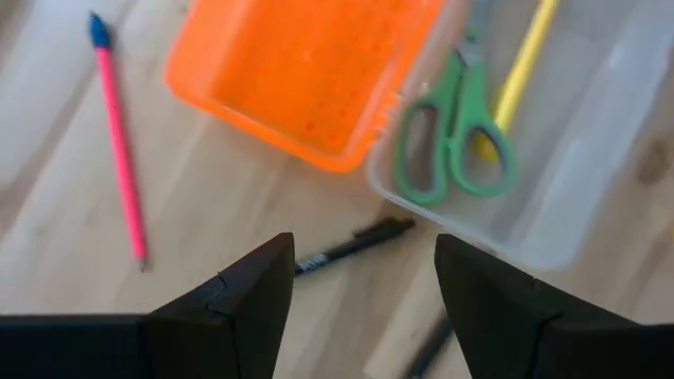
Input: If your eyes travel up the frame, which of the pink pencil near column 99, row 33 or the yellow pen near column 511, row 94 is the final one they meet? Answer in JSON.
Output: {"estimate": "the pink pencil"}
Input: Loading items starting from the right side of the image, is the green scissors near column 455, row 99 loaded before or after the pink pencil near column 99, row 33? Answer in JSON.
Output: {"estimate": "before"}
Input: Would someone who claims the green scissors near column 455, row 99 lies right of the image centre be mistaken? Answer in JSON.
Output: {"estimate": "no"}
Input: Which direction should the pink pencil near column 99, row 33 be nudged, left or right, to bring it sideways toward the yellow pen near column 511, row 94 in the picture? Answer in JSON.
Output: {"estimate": "right"}
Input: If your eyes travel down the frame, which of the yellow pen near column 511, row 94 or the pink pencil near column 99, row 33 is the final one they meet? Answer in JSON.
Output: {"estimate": "the yellow pen"}
